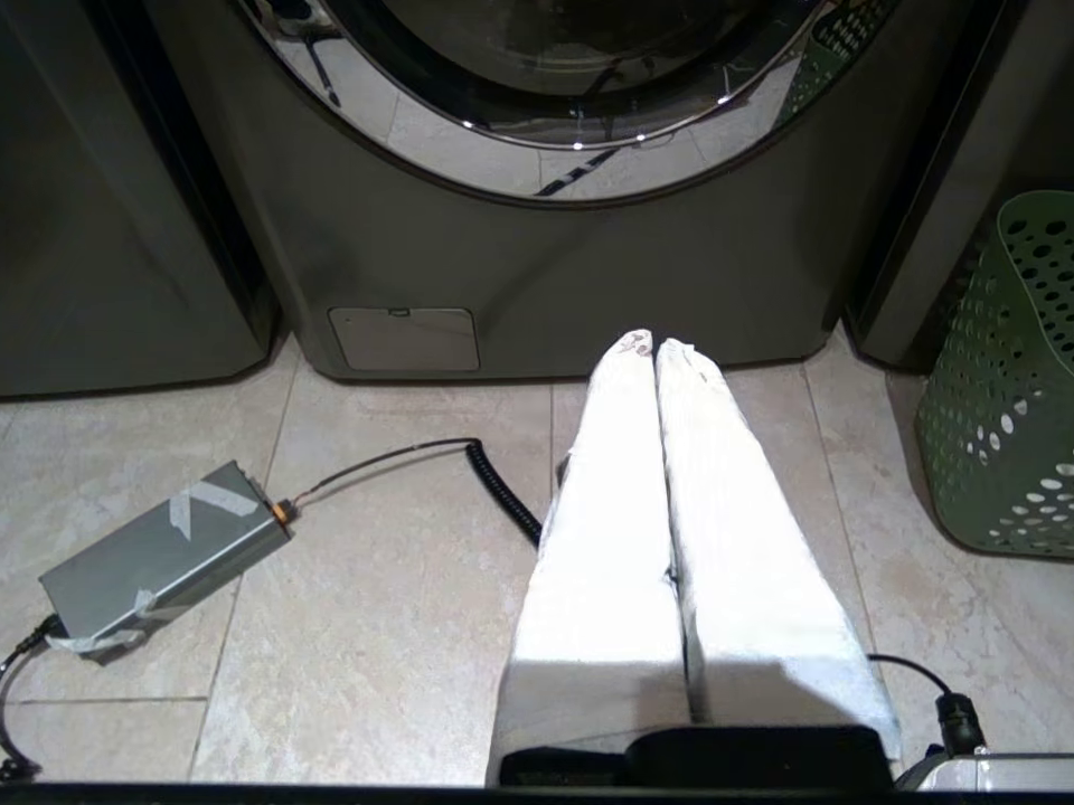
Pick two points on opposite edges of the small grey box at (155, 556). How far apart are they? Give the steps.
Real span ≈ 10.9 cm
Edge pixels: (133, 520), (187, 609)
Apparent span = √((187 - 133)² + (609 - 520)²) = 104 px
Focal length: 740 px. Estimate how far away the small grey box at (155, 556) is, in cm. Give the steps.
Depth = focal length · real span / apparent span = 740 · 10.9 / 104 = 77.6 cm
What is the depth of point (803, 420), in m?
0.915
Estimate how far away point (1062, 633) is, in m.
0.759
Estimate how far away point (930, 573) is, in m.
0.796
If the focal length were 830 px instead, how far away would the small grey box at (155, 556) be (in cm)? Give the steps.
Depth = focal length · real span / apparent span = 830 · 10.9 / 104 = 87.0 cm
